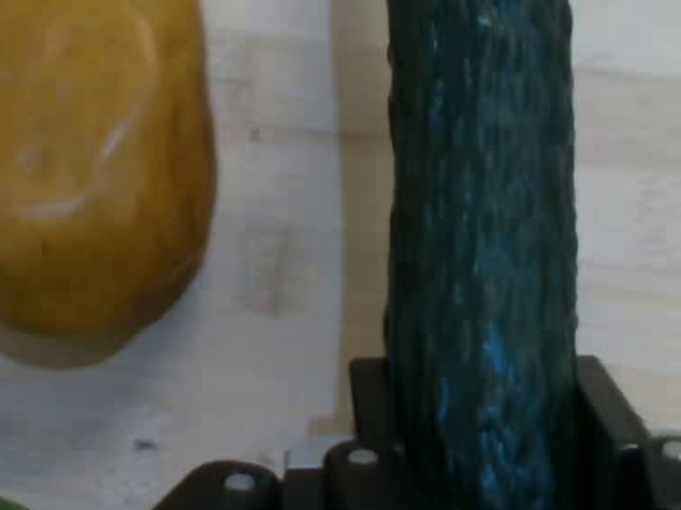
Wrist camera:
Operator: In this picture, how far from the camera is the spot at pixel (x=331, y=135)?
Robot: 260 millimetres
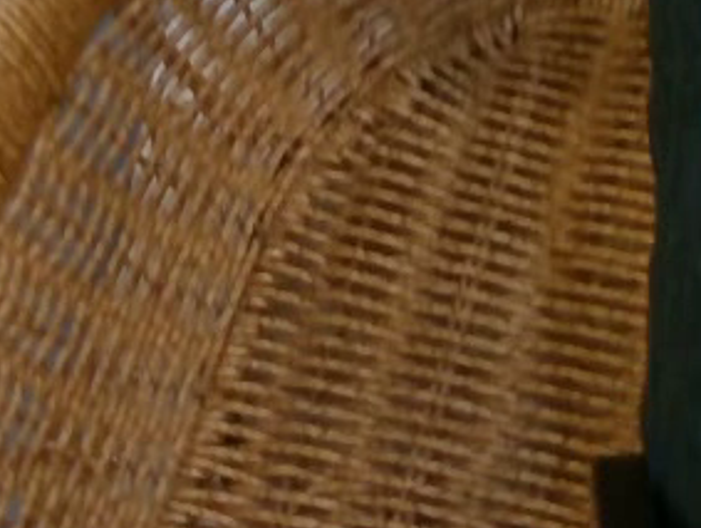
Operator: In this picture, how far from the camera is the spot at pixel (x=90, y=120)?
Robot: 364 millimetres
